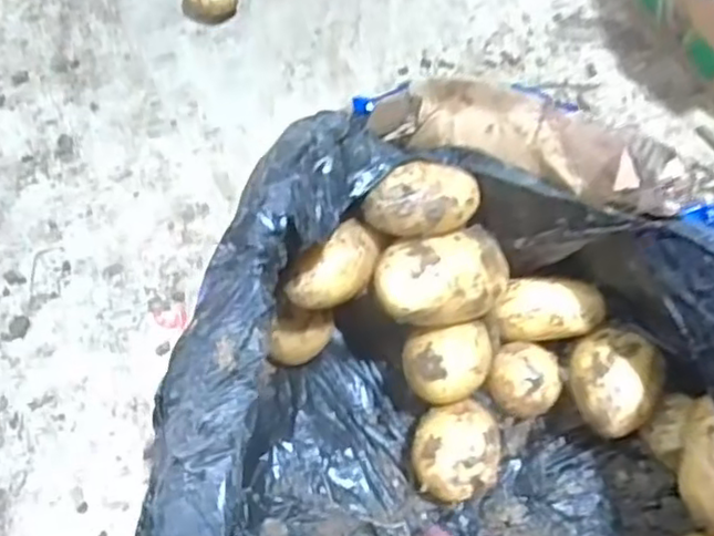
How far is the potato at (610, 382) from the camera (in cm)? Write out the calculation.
Edges: (612, 326), (612, 439)
Actual size ≈ 8.8 cm
Size in pixels = 439 - 326 = 113 px
Focal length ≈ 710 px
Depth = focal length · actual size / size in pixels = 710 · 8.8 / 113 = 55.3 cm
